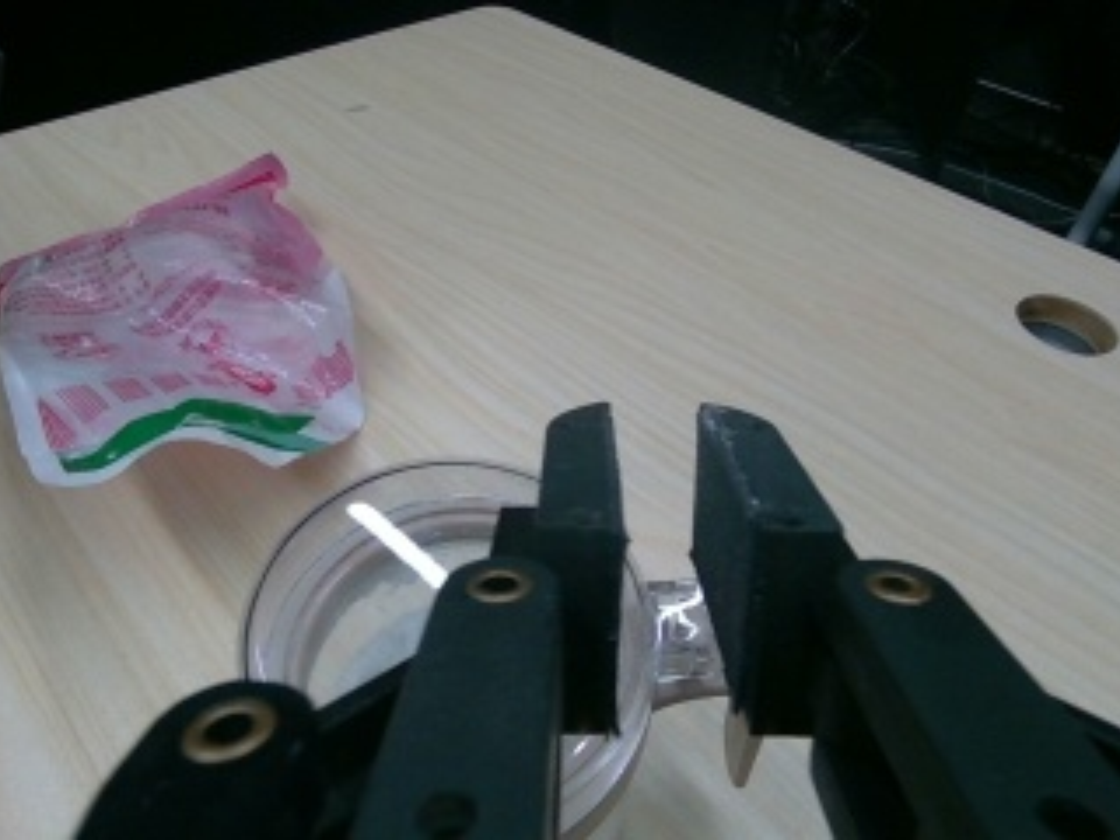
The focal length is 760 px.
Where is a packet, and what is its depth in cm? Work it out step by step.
Position in the image: (173, 323)
Opposite edges: (16, 416), (342, 281)
Apparent size = √((342 - 16)² + (416 - 281)²) = 353 px
True size ≈ 13.0 cm
Depth = focal length · true size / apparent size = 760 · 13.0 / 353 = 28.0 cm
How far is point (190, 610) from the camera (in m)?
0.256
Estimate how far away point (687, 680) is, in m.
0.149
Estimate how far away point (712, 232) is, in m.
0.434
